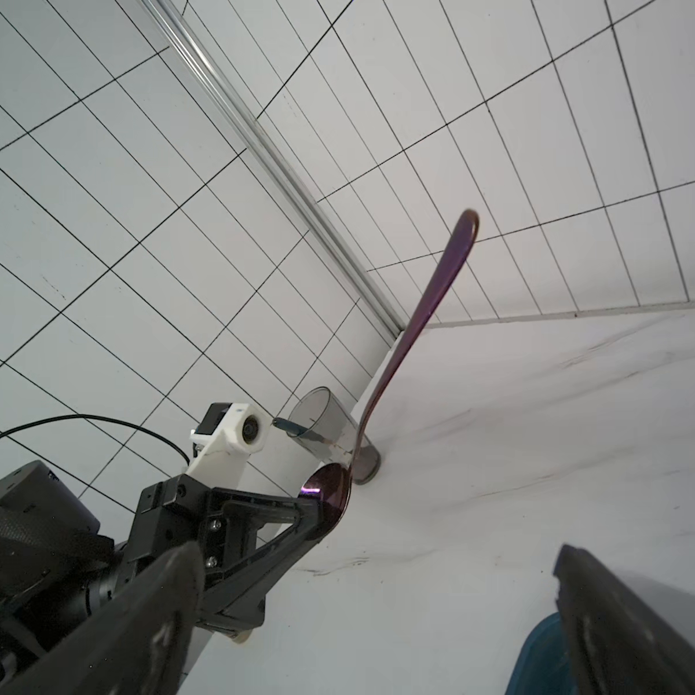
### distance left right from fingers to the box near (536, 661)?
Right: 110 millimeters

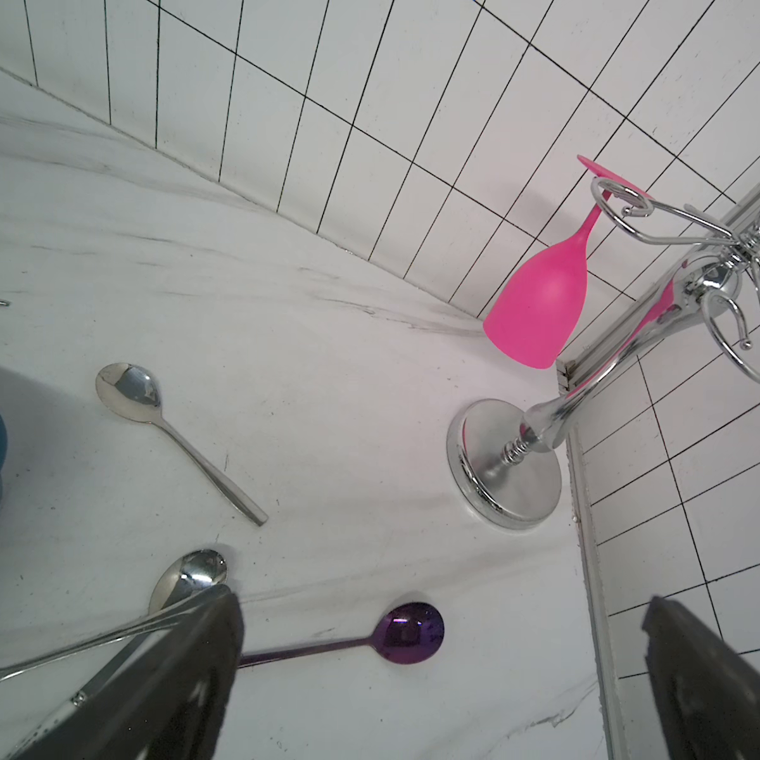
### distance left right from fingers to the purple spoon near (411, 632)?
Left: 26 millimeters

